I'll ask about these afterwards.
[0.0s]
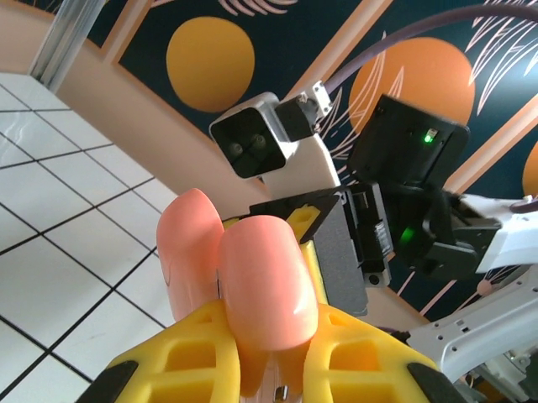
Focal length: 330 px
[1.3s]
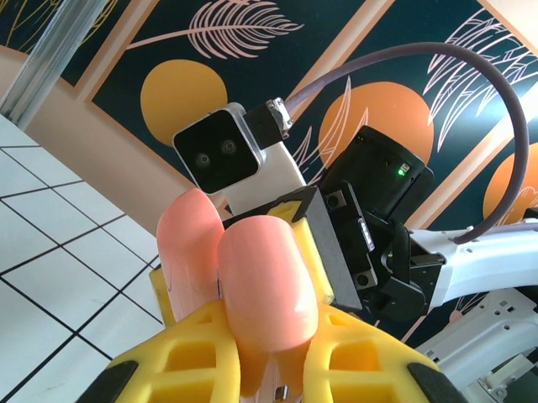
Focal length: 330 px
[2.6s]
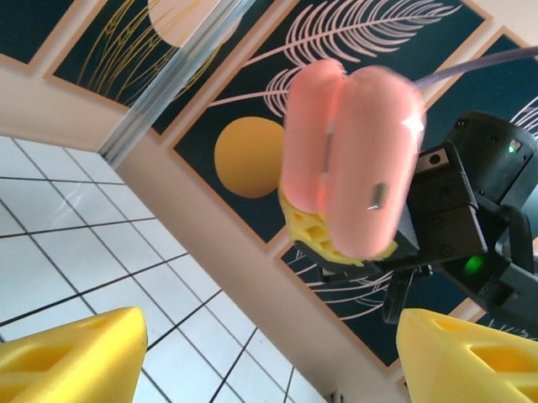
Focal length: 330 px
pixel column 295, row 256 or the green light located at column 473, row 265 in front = The green light located at column 473, row 265
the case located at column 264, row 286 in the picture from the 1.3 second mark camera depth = 0.070 m
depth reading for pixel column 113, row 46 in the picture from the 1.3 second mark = 0.653 m
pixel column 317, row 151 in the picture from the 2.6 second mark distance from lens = 0.110 m
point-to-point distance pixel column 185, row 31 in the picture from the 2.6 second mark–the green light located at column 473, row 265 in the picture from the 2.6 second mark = 0.683 m
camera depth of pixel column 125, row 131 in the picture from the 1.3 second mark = 0.682 m
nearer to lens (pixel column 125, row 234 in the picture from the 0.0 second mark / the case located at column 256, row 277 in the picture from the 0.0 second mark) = The case located at column 256, row 277 in the picture from the 0.0 second mark
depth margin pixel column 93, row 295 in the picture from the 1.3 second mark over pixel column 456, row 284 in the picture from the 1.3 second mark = 0.112 m
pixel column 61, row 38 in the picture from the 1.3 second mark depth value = 0.631 m
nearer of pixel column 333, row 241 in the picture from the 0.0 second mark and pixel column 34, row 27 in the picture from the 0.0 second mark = Pixel column 333, row 241 in the picture from the 0.0 second mark
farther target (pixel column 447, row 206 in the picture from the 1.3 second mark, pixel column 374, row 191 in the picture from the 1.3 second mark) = Pixel column 447, row 206 in the picture from the 1.3 second mark
